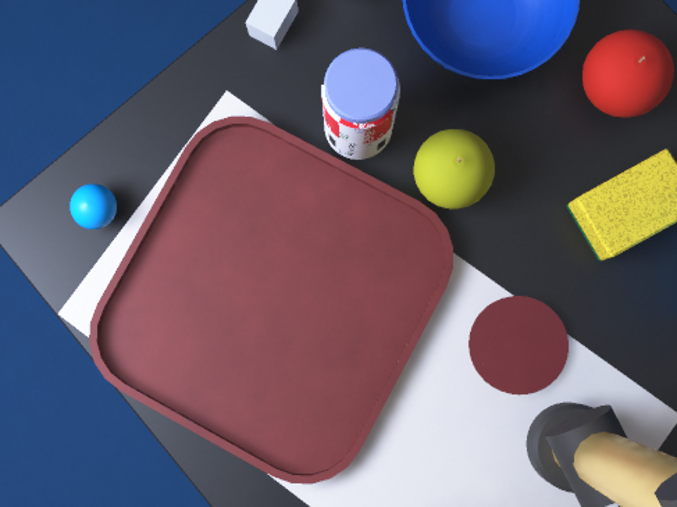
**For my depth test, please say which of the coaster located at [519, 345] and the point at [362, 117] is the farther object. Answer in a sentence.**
That's the coaster located at [519, 345].

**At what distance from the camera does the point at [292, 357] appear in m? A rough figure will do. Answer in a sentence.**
It's 0.86 m away.

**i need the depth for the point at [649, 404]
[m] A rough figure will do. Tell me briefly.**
Somewhere near 0.86 m.

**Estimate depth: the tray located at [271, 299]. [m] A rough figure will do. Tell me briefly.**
Estimated at 0.86 m.

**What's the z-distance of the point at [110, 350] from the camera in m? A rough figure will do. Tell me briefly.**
About 0.86 m.

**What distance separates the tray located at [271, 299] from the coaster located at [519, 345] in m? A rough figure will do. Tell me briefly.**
0.23 m or so.

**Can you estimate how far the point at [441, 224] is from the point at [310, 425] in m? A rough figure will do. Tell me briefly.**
Just about 0.22 m.

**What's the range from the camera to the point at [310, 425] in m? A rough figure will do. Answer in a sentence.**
The camera is 0.85 m from the point at [310, 425].

